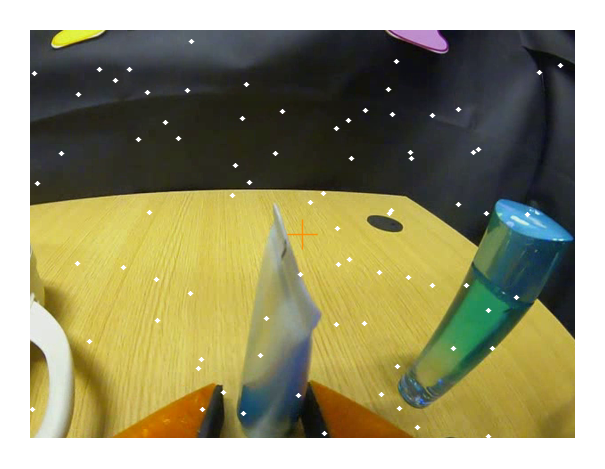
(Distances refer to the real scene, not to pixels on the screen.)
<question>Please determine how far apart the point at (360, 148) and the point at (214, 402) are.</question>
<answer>approximately 47.3 centimetres</answer>
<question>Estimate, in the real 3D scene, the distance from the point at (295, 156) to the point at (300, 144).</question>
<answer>approximately 2.6 centimetres</answer>
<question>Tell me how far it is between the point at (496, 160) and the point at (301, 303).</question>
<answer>approximately 70.6 centimetres</answer>
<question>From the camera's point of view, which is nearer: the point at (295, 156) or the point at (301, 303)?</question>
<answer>the point at (301, 303)</answer>
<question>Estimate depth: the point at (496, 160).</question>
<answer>approximately 55.6 centimetres</answer>
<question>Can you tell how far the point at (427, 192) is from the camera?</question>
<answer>approximately 55.4 centimetres</answer>
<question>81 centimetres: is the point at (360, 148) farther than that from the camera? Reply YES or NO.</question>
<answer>NO</answer>
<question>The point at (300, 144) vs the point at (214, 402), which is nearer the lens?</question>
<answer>the point at (214, 402)</answer>
